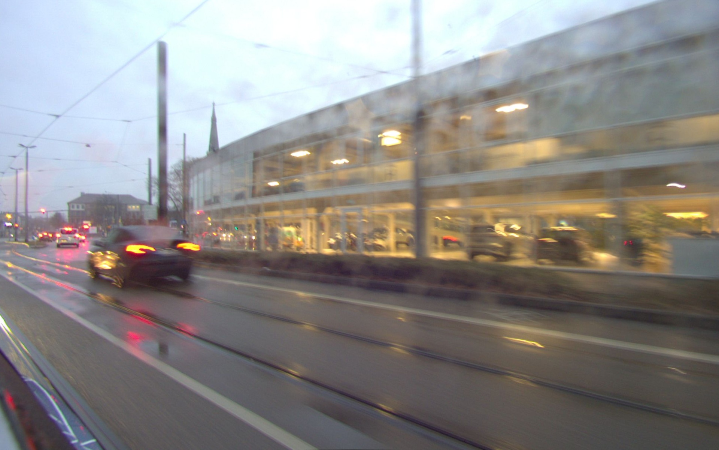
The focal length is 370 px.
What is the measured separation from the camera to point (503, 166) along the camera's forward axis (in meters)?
12.3

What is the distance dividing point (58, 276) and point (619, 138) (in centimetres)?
1835

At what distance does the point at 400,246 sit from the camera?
29802mm

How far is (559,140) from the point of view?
11.3 m

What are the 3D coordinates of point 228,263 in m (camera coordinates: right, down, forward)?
(-5.09, 1.57, 15.21)

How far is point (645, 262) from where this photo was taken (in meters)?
9.91

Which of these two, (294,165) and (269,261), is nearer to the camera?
(269,261)

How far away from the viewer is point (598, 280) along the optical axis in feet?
34.1

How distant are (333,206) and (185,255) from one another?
28.7 feet

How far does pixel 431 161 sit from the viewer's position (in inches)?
566

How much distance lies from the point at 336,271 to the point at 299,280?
1.25 meters

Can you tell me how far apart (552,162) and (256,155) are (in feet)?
56.9

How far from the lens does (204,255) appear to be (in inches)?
369

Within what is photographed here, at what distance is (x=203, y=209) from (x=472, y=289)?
25.9 meters

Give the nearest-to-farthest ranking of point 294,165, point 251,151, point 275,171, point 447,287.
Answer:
point 447,287 → point 251,151 → point 294,165 → point 275,171

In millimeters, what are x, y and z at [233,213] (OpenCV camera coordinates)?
(-7987, -623, 24814)

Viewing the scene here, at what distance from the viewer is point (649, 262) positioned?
9.83 meters

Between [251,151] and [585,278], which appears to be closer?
[585,278]

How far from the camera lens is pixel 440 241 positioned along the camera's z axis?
16.4 m

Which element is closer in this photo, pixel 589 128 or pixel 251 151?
pixel 589 128

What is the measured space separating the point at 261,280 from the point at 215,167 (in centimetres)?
1823

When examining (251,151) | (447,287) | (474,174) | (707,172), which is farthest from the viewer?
(251,151)

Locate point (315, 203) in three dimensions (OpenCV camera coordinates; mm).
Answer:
(-1997, -1038, 19583)
